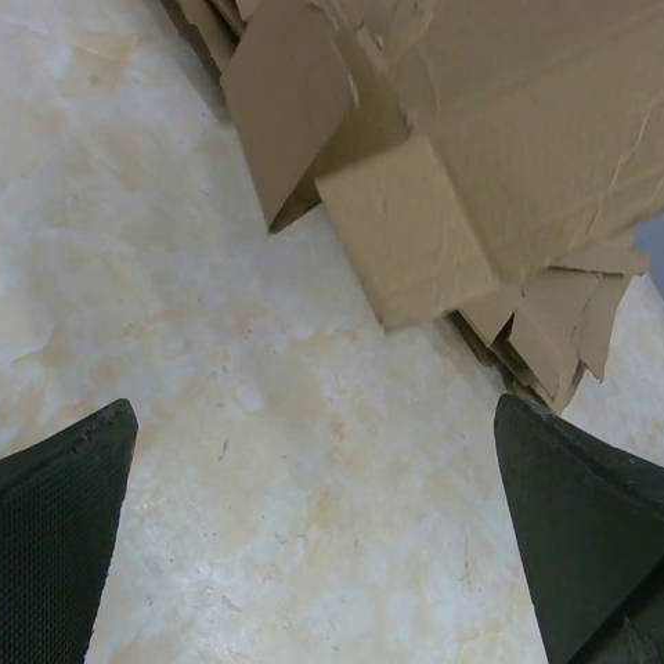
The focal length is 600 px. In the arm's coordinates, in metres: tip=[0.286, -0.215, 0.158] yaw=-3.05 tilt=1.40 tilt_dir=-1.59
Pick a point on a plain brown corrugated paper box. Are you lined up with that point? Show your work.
Plain brown corrugated paper box: at (538, 121)
Spot straight below the gripper: (129, 511)
Error right in the image ≈ 0.049 m
Error up in the image ≈ 0.090 m
Image right, in the arm's axes = (cos(yaw), sin(yaw)) = (cos(-3.05), sin(-3.05)) = (-0.996, -0.091)
Image up, in the arm's axes = (-sin(yaw), cos(yaw)) = (0.091, -0.996)
Move = error right × image right + error up × image up = 0.049 × (-0.996, -0.091) + 0.090 × (0.091, -0.996) = (-0.041, -0.094) m
Target = tip + move = (0.286, -0.215) + (-0.041, -0.094) = (0.245, -0.309) m
Distance to move = √((-0.041)² + (-0.094)²) = 0.103 m
Lined up (within 0.02 m)? 0.103 ≥ 0.02, so no
